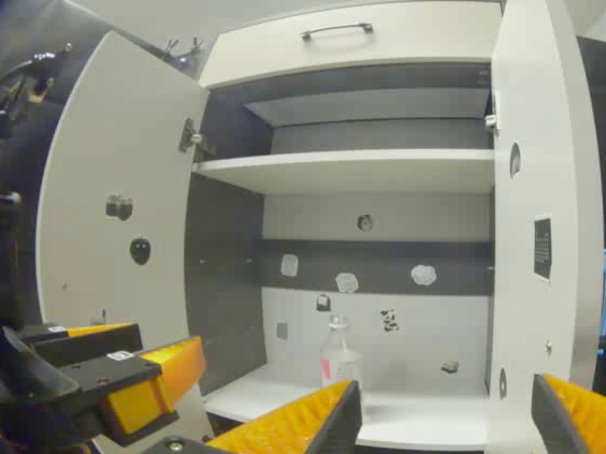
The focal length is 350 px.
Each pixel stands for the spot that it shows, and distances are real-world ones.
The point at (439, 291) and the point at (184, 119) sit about sixty centimetres from each other.
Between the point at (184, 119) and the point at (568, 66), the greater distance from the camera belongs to the point at (184, 119).
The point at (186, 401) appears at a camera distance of forty-eight centimetres.
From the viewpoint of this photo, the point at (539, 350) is eighteen centimetres away.
